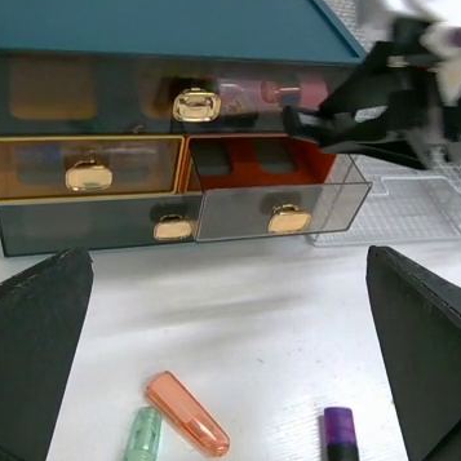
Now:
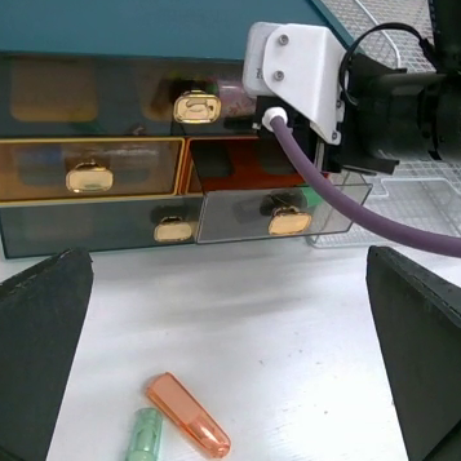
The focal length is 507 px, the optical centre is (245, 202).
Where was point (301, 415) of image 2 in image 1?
[301, 413]
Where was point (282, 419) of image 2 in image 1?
[281, 417]
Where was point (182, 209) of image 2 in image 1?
[182, 208]
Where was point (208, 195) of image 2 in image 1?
[207, 193]
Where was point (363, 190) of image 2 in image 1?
[363, 188]
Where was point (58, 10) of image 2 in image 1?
[57, 8]
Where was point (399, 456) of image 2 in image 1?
[399, 455]
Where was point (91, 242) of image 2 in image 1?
[90, 240]
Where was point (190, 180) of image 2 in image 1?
[189, 178]
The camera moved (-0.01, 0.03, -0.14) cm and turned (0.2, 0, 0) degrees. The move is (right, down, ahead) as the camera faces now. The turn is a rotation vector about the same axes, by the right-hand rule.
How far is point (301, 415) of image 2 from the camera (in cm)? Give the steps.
In image 1: (301, 413)
Lens distortion: small
With the camera's turn undone = (301, 413) rotated by (-0.2, 0, 0) degrees = (301, 415)
Parallax in x = 301 - 301 = 0 px, too small to triangulate
Depth ≈ 44.7 cm
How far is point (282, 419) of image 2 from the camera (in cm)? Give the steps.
In image 1: (281, 417)
Lens distortion: small
With the camera's turn undone = (281, 417) rotated by (-0.2, 0, 0) degrees = (281, 419)
Parallax in x = 281 - 282 = -1 px, too small to triangulate
Depth ≈ 44.2 cm
